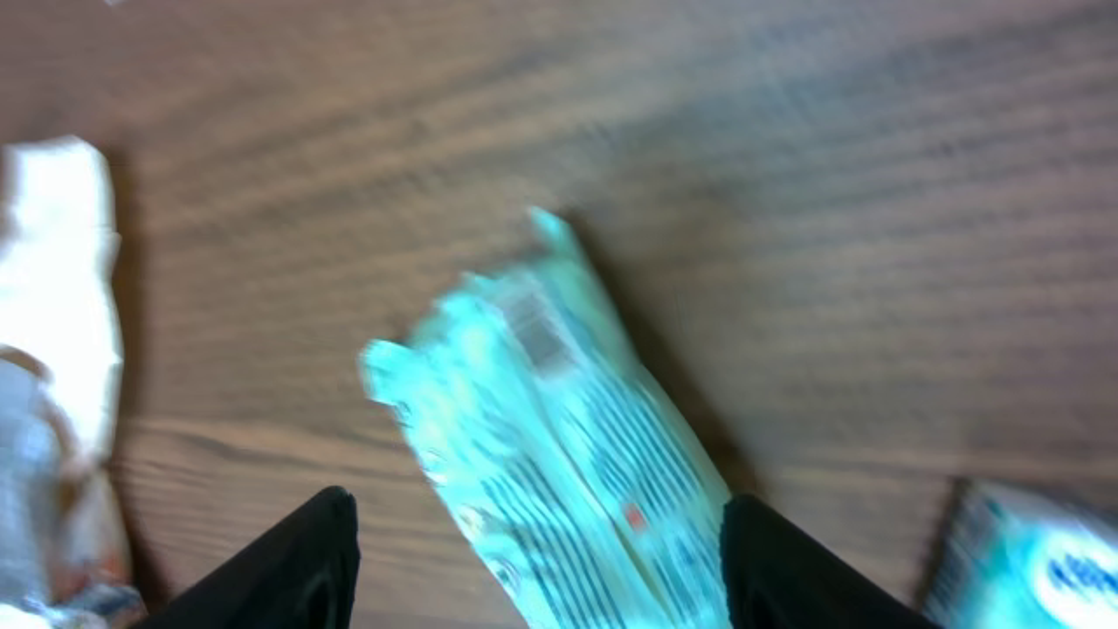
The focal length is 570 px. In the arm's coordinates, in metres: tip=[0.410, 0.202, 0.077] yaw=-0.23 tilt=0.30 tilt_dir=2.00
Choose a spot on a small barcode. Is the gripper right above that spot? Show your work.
Small barcode: at (530, 317)
Spot straight below the gripper: (592, 413)
Gap right in the image ≈ -0.018 m
Gap up in the image ≈ 0.024 m
Image right, in the arm's axes = (cos(yaw), sin(yaw)) = (cos(-0.23), sin(-0.23)) = (0.974, -0.228)
Image up, in the arm's axes = (-sin(yaw), cos(yaw)) = (0.228, 0.974)
Move = gap right · image right + gap up · image up = -0.018 · (0.974, -0.228) + 0.024 · (0.228, 0.974) = (-0.012, 0.027) m
Goal = tip + move = (0.410, 0.202) + (-0.012, 0.027) = (0.398, 0.229) m
Length of the move = √((-0.012)² + 0.027²) = 0.030 m
Lined up (within 0.02 m)? 0.030 ≥ 0.02, so no
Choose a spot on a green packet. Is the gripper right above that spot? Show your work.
Green packet: at (572, 474)
Spot straight below the gripper: (592, 413)
Gap right in the image ≈ -0.005 m
Gap up in the image ≈ -0.015 m
Image right, in the arm's axes = (cos(yaw), sin(yaw)) = (cos(-0.23), sin(-0.23)) = (0.974, -0.228)
Image up, in the arm's axes = (-sin(yaw), cos(yaw)) = (0.228, 0.974)
Move = gap right · image right + gap up · image up = -0.005 · (0.974, -0.228) + (-0.015) · (0.228, 0.974) = (-0.008, -0.013) m
Goal = tip + move = (0.410, 0.202) + (-0.008, -0.013) = (0.402, 0.189) m
Length of the move = √((-0.008)² + (-0.013)²) = 0.015 m
Lined up (within 0.02 m)? 0.015 < 0.02, so yes
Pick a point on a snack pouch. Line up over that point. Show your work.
Snack pouch: at (1026, 575)
Spot straight below the gripper: (592, 413)
Gap right in the image ≈ 0.111 m
Gap up in the image ≈ -0.041 m
Image right, in the arm's axes = (cos(yaw), sin(yaw)) = (cos(-0.23), sin(-0.23)) = (0.974, -0.228)
Image up, in the arm's axes = (-sin(yaw), cos(yaw)) = (0.228, 0.974)
Move = gap right · image right + gap up · image up = 0.111 · (0.974, -0.228) + (-0.041) · (0.228, 0.974) = (0.099, -0.065) m
Goal = tip + move = (0.410, 0.202) + (0.099, -0.065) = (0.509, 0.137) m
Length of the move = √(0.099² + (-0.065)²) = 0.118 m
Lined up before moving (within 0.02 m)? 0.118 ≥ 0.02, so no
